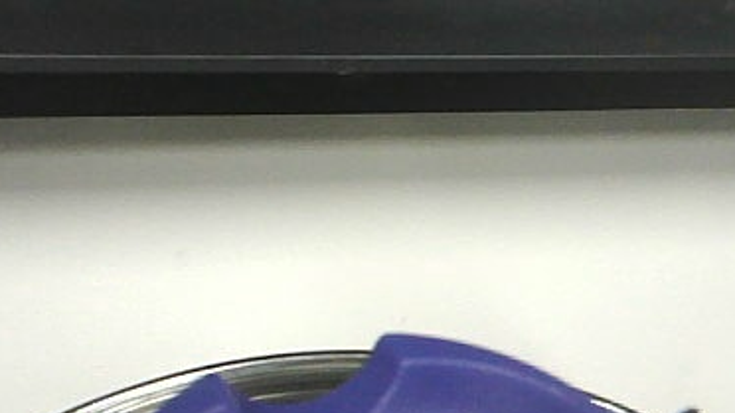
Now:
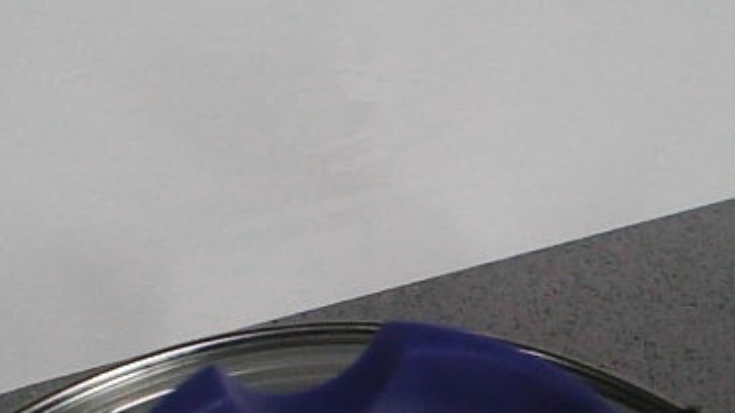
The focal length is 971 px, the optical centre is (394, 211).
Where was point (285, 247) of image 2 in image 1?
out of view
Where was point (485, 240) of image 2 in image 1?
out of view
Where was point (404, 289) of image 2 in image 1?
out of view
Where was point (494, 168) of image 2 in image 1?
out of view
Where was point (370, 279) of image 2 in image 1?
out of view
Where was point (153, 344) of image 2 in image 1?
out of view
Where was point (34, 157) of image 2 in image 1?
out of view
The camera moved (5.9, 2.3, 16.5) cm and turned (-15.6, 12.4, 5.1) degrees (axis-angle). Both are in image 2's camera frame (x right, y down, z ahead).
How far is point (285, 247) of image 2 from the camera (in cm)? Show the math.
Match in image 1: out of view, so can't triangulate
Estimated depth ≈ 42.4 cm
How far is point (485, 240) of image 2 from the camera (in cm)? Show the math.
Match in image 1: out of view, so can't triangulate
Estimated depth ≈ 47.1 cm
